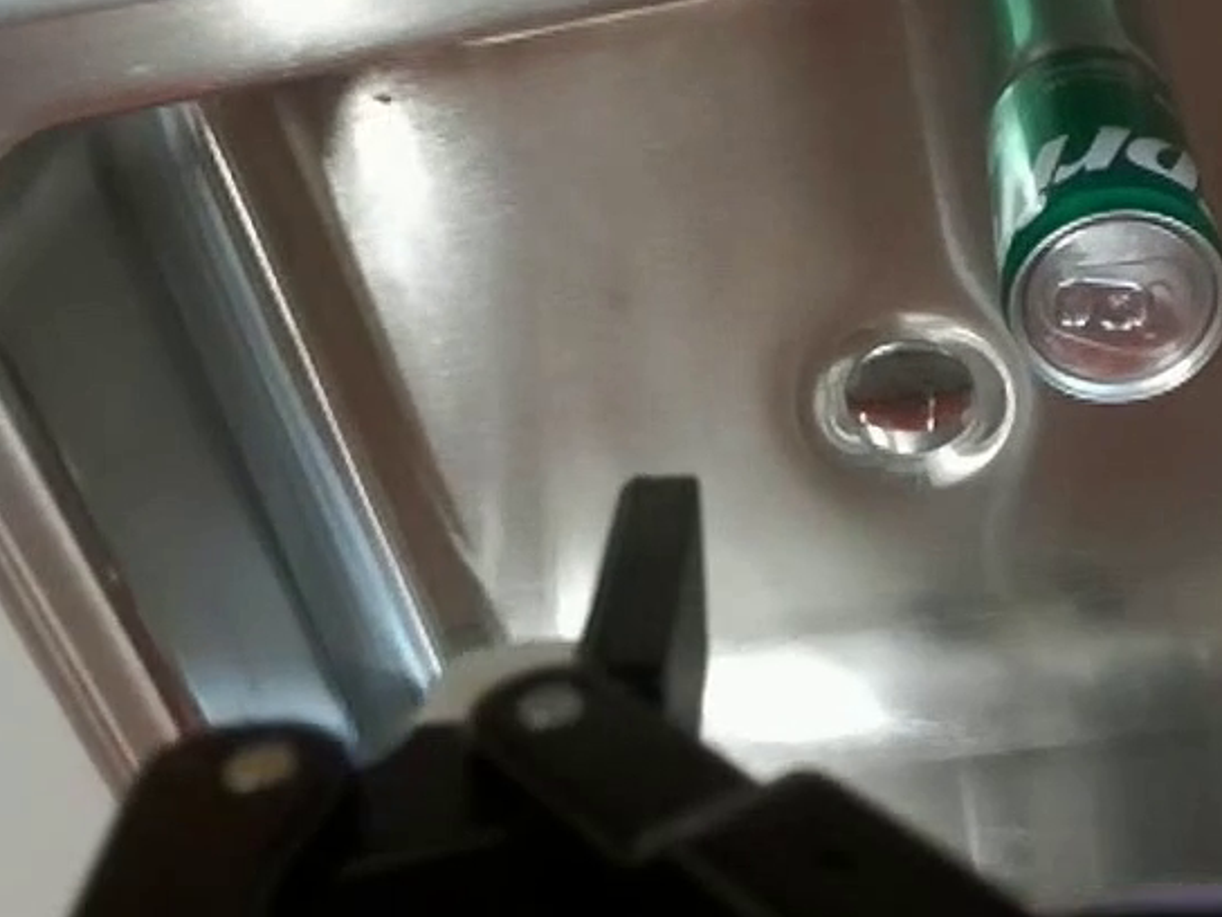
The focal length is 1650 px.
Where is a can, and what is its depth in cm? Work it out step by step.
Pixel: (1106, 243)
Edges: (994, 196), (1185, 138)
Apparent size = sqrt((1185 - 994)**2 + (196 - 138)**2) = 200 px
Physical size ~ 5.4 cm
Depth = focal length * physical size / apparent size = 1650 * 5.4 / 200 = 44.5 cm
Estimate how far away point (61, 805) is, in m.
0.488
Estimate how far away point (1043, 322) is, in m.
0.424
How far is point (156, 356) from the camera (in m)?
0.458
